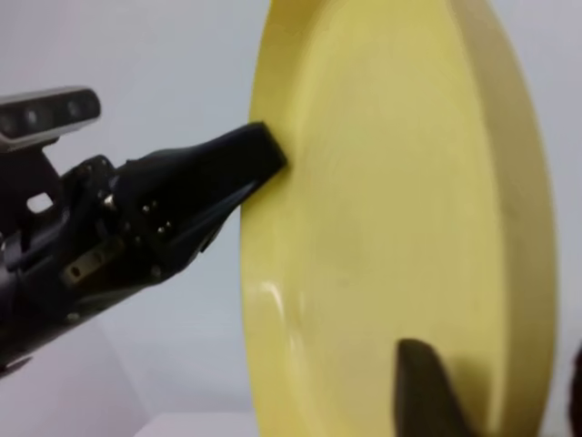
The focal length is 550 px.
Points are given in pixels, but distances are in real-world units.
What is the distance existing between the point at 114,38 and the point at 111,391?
31.04 inches

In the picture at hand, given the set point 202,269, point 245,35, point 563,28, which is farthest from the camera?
point 202,269

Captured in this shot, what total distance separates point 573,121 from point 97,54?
2.195 feet

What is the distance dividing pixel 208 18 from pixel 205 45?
0.035 metres

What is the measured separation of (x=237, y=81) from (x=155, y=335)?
1.946 ft

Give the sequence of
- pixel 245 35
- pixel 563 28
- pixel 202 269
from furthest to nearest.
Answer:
1. pixel 202 269
2. pixel 245 35
3. pixel 563 28

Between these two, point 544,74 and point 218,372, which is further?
point 218,372

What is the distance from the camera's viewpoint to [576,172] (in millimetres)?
522

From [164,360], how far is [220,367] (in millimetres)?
149

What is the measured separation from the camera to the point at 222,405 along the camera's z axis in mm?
1112

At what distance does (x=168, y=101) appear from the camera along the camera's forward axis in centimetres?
82.3

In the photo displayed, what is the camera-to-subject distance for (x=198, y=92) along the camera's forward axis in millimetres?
787

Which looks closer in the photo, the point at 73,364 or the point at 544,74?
the point at 544,74

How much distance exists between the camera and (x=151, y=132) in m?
0.866

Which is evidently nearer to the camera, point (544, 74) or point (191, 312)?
point (544, 74)

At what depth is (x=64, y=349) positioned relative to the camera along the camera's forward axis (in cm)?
120.8

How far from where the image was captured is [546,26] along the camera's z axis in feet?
1.639

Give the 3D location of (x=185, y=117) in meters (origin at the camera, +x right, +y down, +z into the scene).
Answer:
(-0.140, -0.173, 0.819)

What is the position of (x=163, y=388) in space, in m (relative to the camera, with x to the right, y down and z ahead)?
(-0.252, 0.328, 1.188)

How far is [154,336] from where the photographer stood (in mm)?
1132

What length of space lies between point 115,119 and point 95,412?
684mm

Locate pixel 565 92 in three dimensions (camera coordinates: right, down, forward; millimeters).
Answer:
(255, -128, 501)

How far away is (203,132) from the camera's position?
81.3 centimetres
